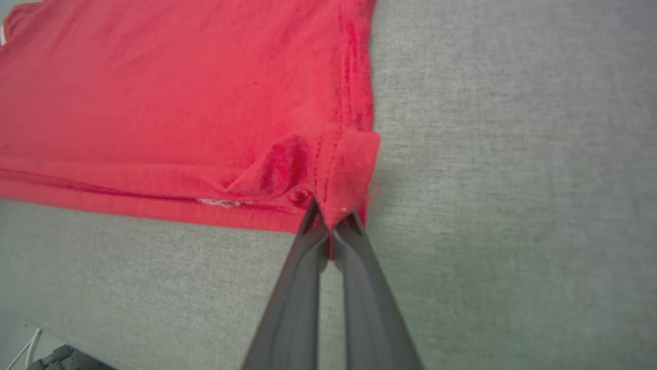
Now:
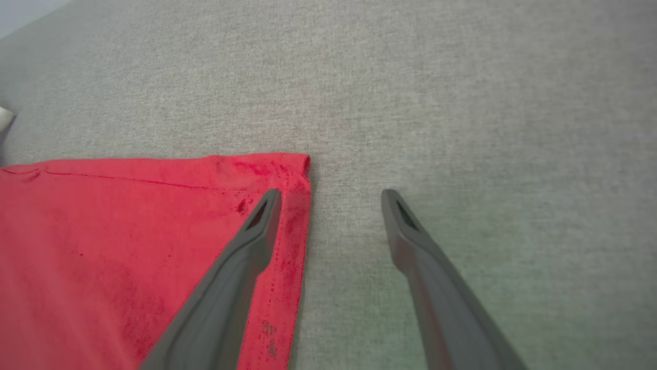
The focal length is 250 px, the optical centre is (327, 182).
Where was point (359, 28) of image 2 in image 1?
out of view
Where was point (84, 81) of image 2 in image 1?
out of view
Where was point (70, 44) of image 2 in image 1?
out of view
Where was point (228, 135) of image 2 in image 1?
out of view
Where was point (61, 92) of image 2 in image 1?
out of view
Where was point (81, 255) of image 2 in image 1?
[183, 27]
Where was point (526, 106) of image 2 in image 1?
out of view
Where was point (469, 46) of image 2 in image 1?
out of view
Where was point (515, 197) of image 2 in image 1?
out of view
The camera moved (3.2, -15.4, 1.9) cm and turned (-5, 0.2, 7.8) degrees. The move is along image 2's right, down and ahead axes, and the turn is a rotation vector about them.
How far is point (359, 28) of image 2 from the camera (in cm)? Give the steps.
Match in image 1: out of view, so can't triangulate
Depth ≈ 13.8 cm
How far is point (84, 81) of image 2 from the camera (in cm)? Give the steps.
Match in image 1: out of view, so can't triangulate
Depth ≈ 19.3 cm
